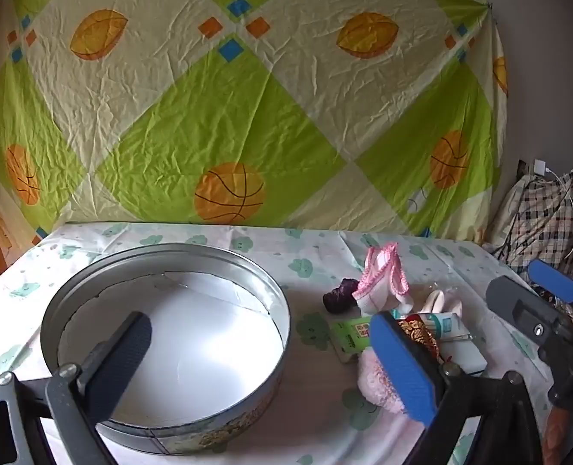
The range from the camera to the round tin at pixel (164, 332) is 27.0 cm.
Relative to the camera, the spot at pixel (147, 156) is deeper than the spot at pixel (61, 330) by 25.6 cm.
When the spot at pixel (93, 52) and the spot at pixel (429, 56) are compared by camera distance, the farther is the spot at pixel (429, 56).
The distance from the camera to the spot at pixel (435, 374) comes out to 6.8 cm.
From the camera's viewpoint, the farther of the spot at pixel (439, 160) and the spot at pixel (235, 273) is the spot at pixel (439, 160).
